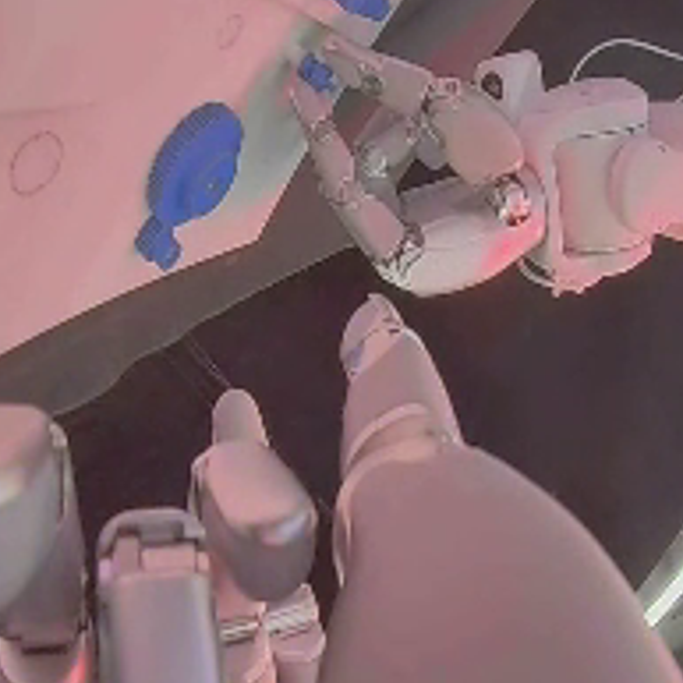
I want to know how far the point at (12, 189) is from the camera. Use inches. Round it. about 6 in
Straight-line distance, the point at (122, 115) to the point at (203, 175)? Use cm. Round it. about 6 cm
